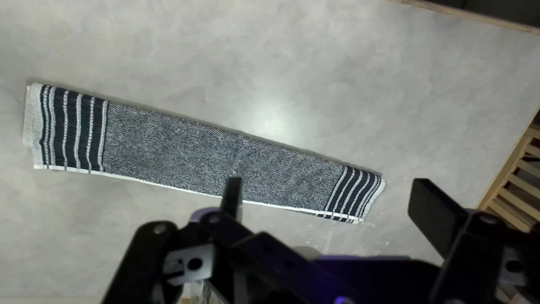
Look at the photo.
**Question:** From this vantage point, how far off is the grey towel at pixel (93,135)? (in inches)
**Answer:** I'd say 21.5 in.

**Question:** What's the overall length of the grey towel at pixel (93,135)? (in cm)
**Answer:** Around 70.1 cm, longest side.

